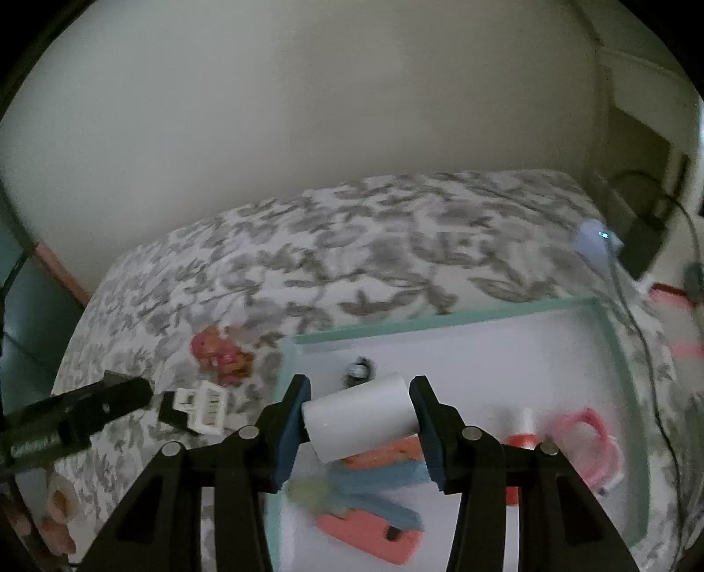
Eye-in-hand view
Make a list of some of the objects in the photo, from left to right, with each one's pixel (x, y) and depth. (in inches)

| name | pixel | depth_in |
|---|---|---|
| white plastic part | [184, 400] | 8.1 |
| white plastic part | [208, 416] | 8.5 |
| red toy figurine | [232, 364] | 9.7 |
| orange object | [368, 533] | 5.3 |
| orange object | [409, 448] | 6.4 |
| red and white bottle | [524, 436] | 5.8 |
| white tray | [549, 358] | 7.4 |

